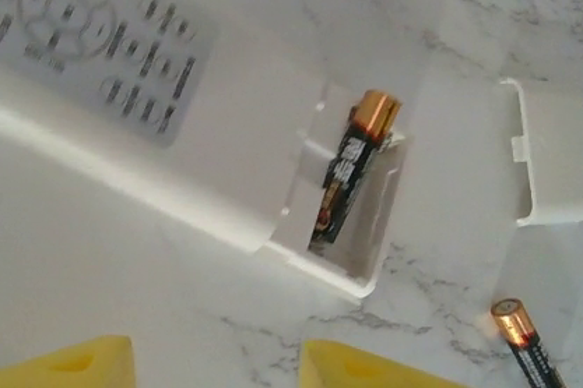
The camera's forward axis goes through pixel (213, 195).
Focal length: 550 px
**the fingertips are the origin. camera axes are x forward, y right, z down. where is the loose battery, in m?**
(0.088, 0.107, 0.024)

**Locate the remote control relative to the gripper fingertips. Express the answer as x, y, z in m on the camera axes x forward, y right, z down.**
(0.021, -0.030, -0.062)

